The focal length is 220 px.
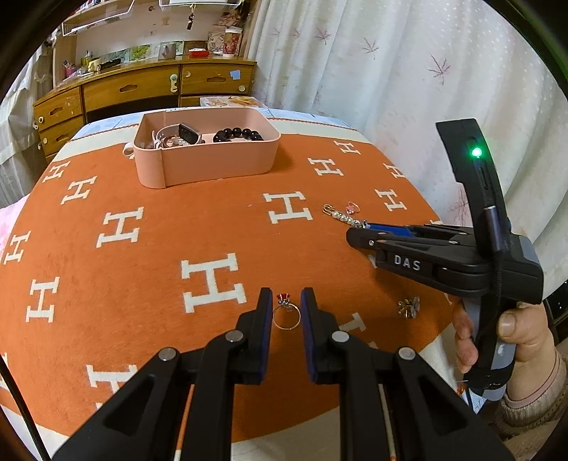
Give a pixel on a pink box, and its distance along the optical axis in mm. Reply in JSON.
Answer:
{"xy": [205, 159], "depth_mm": 209}

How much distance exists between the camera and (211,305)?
5.79 inches

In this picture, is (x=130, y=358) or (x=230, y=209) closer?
(x=130, y=358)

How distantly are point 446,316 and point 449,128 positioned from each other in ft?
0.654

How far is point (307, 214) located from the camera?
0.229 m

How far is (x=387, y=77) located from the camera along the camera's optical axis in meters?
0.348

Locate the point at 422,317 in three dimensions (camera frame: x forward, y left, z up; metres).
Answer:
(0.177, -0.141, -0.078)

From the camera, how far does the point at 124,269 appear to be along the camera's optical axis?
0.144 m

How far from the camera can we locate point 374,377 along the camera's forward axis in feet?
0.173

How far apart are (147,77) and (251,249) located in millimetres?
1006

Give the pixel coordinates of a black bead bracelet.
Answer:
(237, 134)

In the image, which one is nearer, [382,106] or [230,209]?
[230,209]

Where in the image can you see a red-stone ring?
[285, 312]

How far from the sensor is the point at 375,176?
1.087 feet

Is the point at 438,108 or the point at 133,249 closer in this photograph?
the point at 133,249

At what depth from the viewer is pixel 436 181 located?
339mm

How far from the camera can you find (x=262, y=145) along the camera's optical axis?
8.88 inches

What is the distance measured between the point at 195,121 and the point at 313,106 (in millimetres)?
468

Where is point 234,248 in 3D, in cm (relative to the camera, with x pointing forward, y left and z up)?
(18.3, 4.1, -0.7)

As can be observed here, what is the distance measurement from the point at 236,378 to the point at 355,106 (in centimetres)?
63.8
